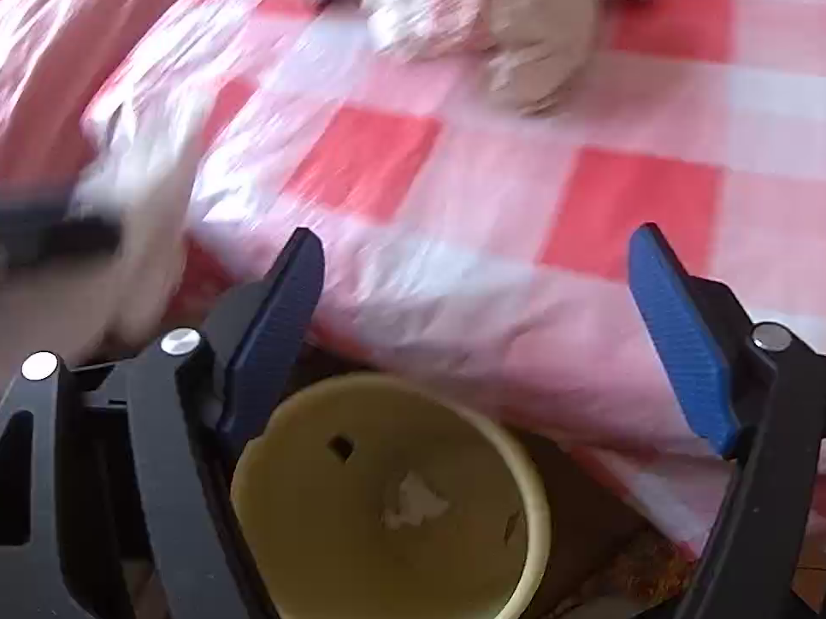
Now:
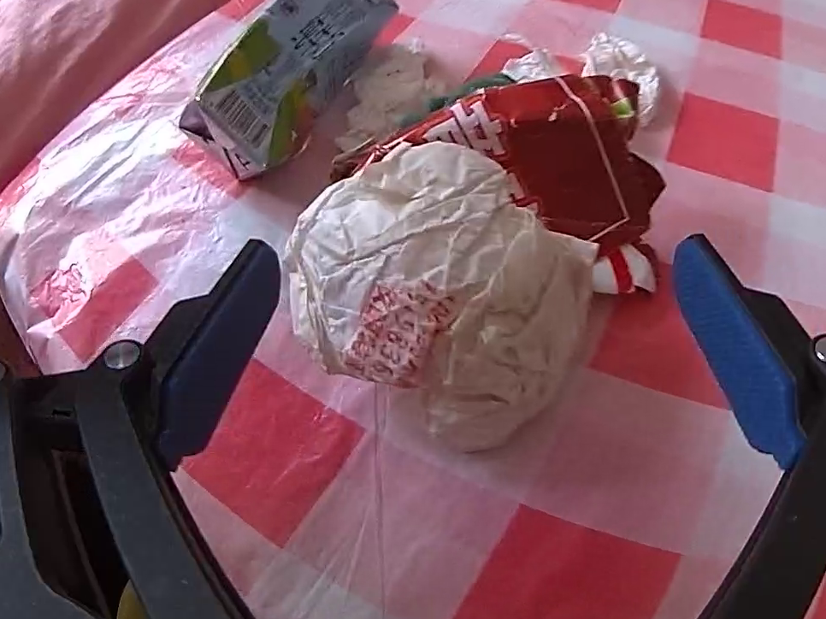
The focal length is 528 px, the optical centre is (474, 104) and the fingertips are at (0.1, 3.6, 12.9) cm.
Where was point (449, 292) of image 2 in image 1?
out of view
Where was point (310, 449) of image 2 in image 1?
[403, 148]
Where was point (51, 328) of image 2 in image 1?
[165, 150]
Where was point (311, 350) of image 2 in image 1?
[396, 51]
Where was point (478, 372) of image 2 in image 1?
[522, 19]
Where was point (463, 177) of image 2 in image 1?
out of view
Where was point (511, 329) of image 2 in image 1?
out of view
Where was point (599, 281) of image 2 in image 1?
out of view
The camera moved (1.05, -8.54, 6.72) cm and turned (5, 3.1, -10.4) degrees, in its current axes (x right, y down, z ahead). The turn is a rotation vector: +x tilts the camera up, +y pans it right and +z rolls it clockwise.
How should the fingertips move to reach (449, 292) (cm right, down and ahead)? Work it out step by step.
In image 1: out of view, so can't triangulate
Estimated depth ~ 13.6 cm
Right of the camera ~ -0.7 cm
Down from the camera ~ 5.1 cm
Offset = (right, down, depth) - fingertips = (-0.7, 5.1, 13.6) - (0.1, 3.6, 12.9) = (-0.8, 1.5, 0.7) cm
Between the fingers? maybe
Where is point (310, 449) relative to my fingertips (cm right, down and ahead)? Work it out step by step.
In image 1: (403, 148)
Lens distortion: too large to triangulate
Estimated depth ~ 14.2 cm
Right of the camera ~ -5.5 cm
Down from the camera ~ 11.5 cm
Offset = (right, down, depth) - fingertips = (-5.5, 11.5, 14.2) - (0.1, 3.6, 12.9) = (-5.6, 7.9, 1.3) cm
Between the fingers? no
